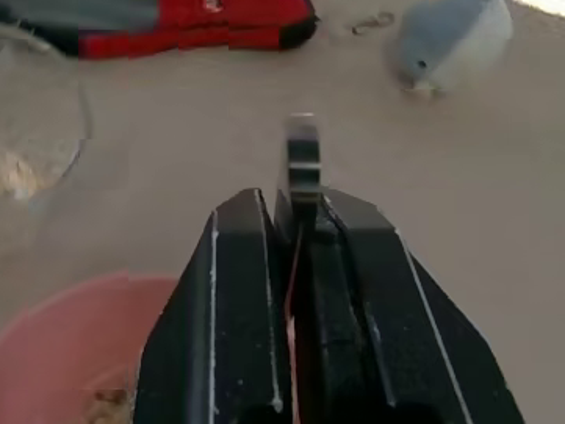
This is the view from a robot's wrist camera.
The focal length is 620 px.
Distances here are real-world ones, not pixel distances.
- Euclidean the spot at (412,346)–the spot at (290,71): 0.411 m
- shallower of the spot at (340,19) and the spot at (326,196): The spot at (326,196)
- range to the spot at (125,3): 0.442 m
